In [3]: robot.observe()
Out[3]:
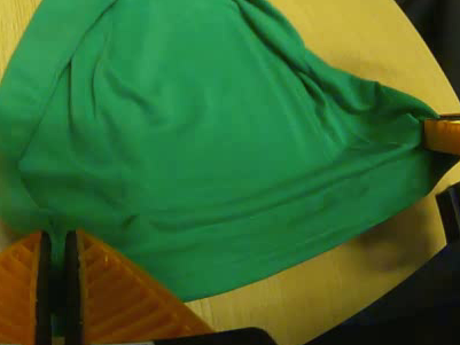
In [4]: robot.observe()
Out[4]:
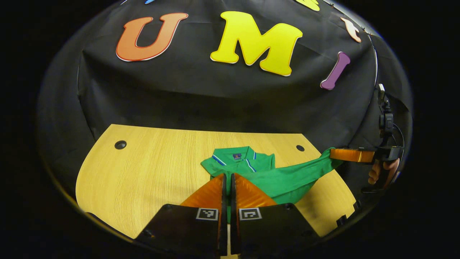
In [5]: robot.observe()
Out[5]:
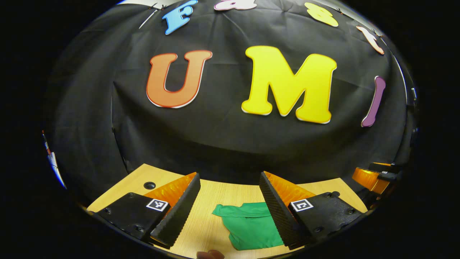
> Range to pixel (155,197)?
6.6 cm
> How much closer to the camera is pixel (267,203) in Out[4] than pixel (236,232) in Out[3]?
12.9 cm
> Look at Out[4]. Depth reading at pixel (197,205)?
7.2 cm
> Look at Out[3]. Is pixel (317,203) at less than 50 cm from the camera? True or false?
True
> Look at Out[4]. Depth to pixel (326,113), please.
43.0 cm
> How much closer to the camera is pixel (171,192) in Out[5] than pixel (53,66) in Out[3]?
7.7 cm
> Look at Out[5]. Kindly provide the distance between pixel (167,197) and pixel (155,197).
1.1 cm
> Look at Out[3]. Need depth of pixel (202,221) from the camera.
19.1 cm
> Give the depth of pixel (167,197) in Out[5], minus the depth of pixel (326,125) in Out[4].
-38.2 cm
